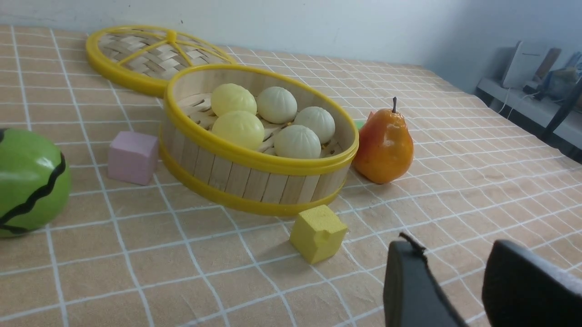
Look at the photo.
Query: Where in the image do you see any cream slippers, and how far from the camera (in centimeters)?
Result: The camera can't see the cream slippers from here.
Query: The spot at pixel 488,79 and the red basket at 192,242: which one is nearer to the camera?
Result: I can't spot any red basket.
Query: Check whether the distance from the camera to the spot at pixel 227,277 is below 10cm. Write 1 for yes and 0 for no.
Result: 0
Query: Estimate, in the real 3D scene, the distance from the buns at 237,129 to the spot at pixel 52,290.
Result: 21.2cm
